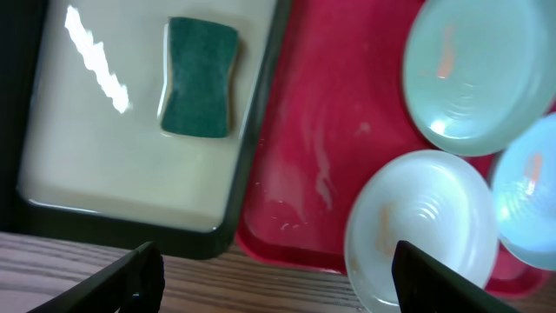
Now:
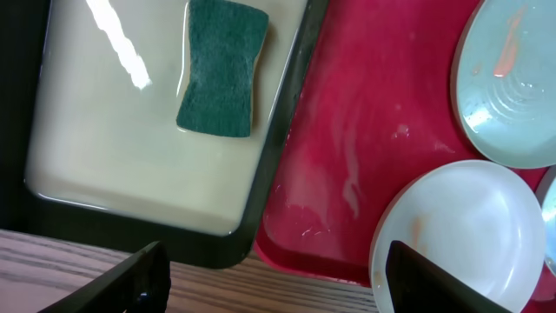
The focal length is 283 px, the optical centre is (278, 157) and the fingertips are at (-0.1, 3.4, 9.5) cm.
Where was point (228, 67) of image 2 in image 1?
[205, 76]
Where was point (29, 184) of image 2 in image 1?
[21, 191]
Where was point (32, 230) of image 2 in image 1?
[24, 231]
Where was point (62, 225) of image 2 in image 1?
[54, 227]
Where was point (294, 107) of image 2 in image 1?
[265, 110]
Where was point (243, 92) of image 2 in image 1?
[220, 98]
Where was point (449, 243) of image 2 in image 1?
[415, 227]
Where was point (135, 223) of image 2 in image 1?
[124, 224]
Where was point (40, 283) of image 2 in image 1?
[30, 290]
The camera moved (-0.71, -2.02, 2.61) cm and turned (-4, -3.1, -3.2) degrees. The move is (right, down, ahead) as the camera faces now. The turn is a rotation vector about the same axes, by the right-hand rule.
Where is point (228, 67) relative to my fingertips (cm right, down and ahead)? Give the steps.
In image 1: (205, 76)
Lens distortion: small
Corrected for the turn = (205, 76) rotated by (4, 3.1, 3.2) degrees = (225, 52)
Parallax in y = 52 − 67 = -15 px
Pixels from centre = 52 − 157 = -105 px
Depth = (focal length × move down − pixels from centre × move ahead) ÷ parallax = (283 × (-2.02) − (-105) × 2.61) ÷ (-15) = (-571.66 − (-274.05)) ÷ (-15) = -297.61 ÷ (-15) = 19.8 cm
Right of the camera = (x − centre x) × depth ÷ focal length = (228 − 278) × 19.8 ÷ 283 = -3.5 cm
Down from the camera = (y − centre y) × depth ÷ focal length = (67 − 157) × 19.8 ÷ 283 = -6.3 cm
From the fingertips = (right, down, depth) − fingertips = (-3.5, -6.3, 19.8) − (-0.1, 3.4, 9.5) = (-3.4, -9.7, 10.3) cm
Would the fingertips close on that exact spot? no
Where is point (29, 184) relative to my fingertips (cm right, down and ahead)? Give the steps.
In image 1: (21, 191)
Lens distortion: small
Corrected for the turn = (21, 191) rotated by (4, 3.1, 3.2) degrees = (48, 157)
Parallax in y = 157 − 184 = -27 px
Pixels from centre = 157 − 157 = 0 px
Depth = (focal length × move down − pixels from centre × move ahead) ÷ parallax = (283 × (-2.02) − 0 × 2.61) ÷ (-27) = (-571.66 − 0) ÷ (-27) = -571.66 ÷ (-27) = 21.2 cm
Right of the camera ≈ -19.0 cm
Down from the camera ≈ 2.1 cm
From the fingertips = (right, down, depth) − fingertips = (-19.0, 2.1, 21.2) − (-0.1, 3.4, 9.5) = (-18.9, -1.3, 11.7) cm
Would the fingertips close on that exact spot? no
